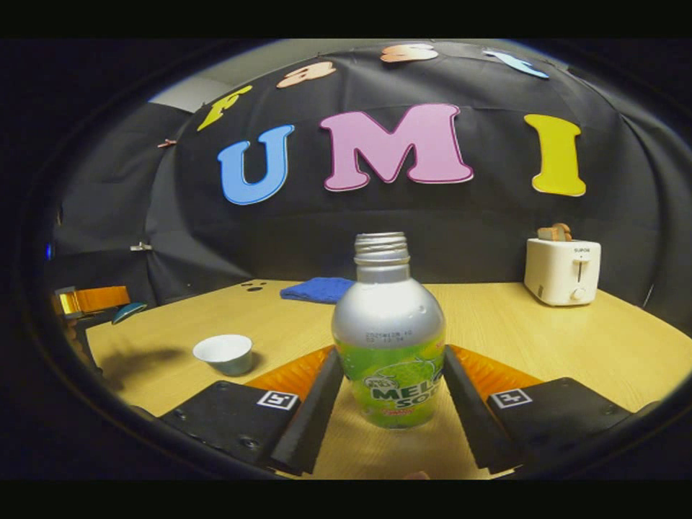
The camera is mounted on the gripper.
Q1. Guess how far the surface at (300, 154) is from the lens.
A: 533 mm B: 1708 mm C: 954 mm
A1. A

Q2. What's the range from the camera to the surface at (441, 172)?
A: 273 mm B: 443 mm
A2. B

Q3. How far is the surface at (323, 300) from me, looking through this camera?
A: 494 mm B: 913 mm
A3. A

Q4. For the surface at (332, 192) and the surface at (388, 298), whose distance to the camera is larger?
A: the surface at (332, 192) B: the surface at (388, 298)
A4. A

Q5. Next: the surface at (260, 273) or the surface at (271, 388), which is closer to the camera?
A: the surface at (260, 273) B: the surface at (271, 388)
A5. B

Q6. Tell me the distance between the surface at (441, 172) and the surface at (323, 300).
A: 440 mm B: 2015 mm C: 206 mm D: 942 mm
A6. A

